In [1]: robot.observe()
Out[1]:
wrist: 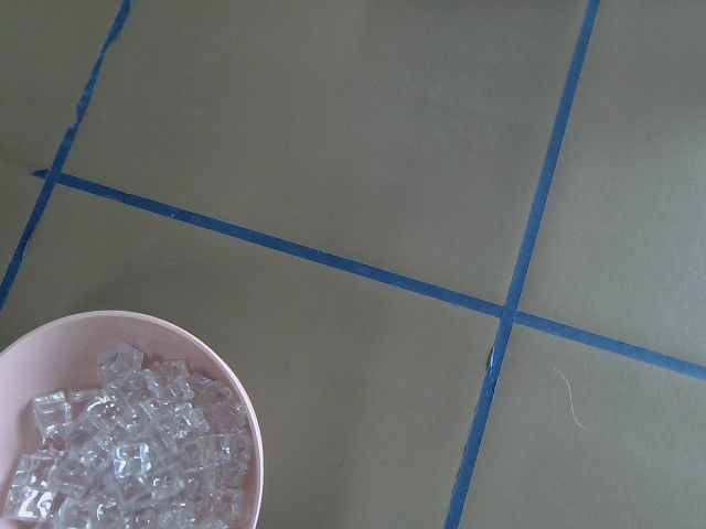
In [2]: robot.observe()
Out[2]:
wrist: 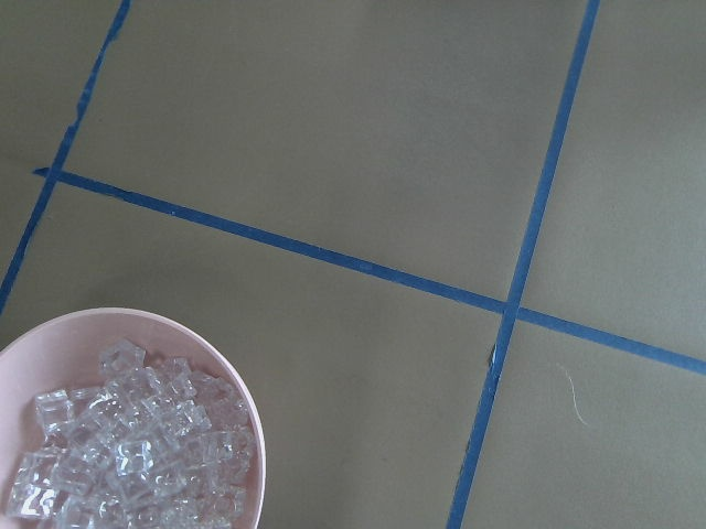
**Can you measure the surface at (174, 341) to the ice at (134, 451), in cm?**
Around 8.5 centimetres, point to point.

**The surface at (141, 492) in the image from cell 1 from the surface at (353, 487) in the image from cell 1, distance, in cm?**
It comes to 15.2 centimetres.

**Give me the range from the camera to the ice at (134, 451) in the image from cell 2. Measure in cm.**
Estimated at 35.6 centimetres.

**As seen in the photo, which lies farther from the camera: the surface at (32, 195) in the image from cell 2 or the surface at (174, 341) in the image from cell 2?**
I think the surface at (32, 195) in the image from cell 2.

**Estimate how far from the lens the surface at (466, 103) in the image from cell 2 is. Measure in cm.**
43.6 centimetres from the camera.

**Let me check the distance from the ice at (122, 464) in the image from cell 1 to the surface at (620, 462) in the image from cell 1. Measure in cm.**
That's roughly 36.5 centimetres.

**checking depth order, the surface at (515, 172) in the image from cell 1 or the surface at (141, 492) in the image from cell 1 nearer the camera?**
the surface at (141, 492) in the image from cell 1

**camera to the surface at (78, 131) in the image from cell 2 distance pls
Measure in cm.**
Estimated at 44.5 centimetres.

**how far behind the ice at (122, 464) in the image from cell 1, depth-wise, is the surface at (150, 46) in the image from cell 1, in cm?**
Looks like 10.2 centimetres.

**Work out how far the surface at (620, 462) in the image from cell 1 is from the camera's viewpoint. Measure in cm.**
Roughly 38.7 centimetres from the viewpoint.

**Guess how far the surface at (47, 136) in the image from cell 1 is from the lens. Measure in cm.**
Maybe 44.6 centimetres.

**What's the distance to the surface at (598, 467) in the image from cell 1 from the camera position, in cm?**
I'd say 38.7 centimetres.

